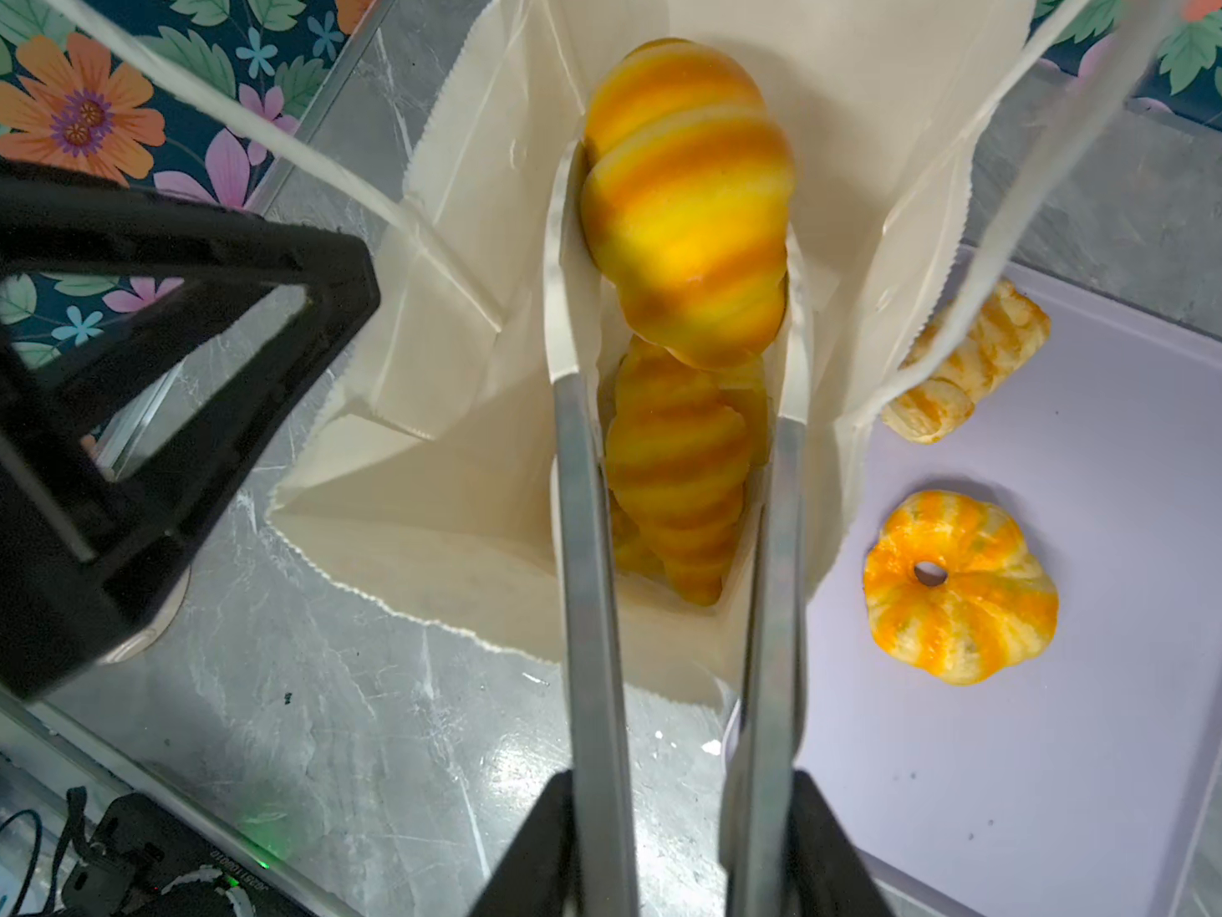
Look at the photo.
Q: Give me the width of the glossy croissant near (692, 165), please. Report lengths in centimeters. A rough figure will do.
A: 5 cm
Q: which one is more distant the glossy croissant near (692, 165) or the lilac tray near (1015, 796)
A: The lilac tray
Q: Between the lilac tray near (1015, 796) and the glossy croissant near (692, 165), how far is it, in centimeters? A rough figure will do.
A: 39 cm
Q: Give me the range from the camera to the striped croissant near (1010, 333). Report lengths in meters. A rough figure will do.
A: 0.35 m
